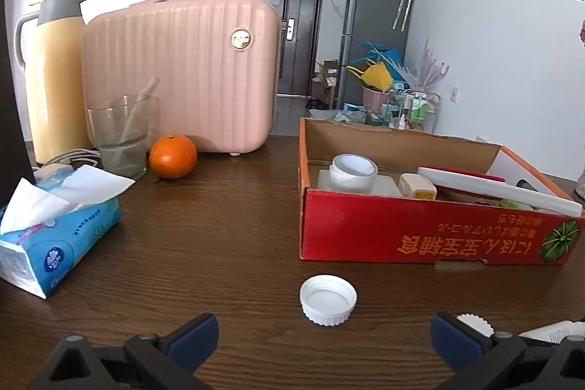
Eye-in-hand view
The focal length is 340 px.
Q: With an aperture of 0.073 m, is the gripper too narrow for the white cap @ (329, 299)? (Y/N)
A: N
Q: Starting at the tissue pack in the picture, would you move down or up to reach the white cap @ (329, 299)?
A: down
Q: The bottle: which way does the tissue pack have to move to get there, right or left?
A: right
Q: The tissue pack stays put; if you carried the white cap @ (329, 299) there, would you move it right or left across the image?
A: left
